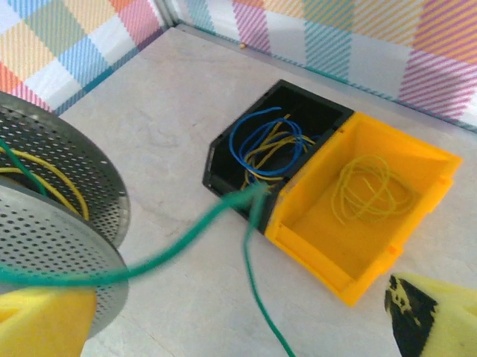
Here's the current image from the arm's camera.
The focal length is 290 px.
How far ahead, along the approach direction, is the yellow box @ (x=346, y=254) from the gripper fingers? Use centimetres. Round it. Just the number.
20
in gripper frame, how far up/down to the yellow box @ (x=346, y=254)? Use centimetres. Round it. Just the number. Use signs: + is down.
+16
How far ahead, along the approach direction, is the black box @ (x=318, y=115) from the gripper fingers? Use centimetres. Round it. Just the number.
32
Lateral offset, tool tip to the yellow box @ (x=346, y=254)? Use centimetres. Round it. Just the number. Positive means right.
+13
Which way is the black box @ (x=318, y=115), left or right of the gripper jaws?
right
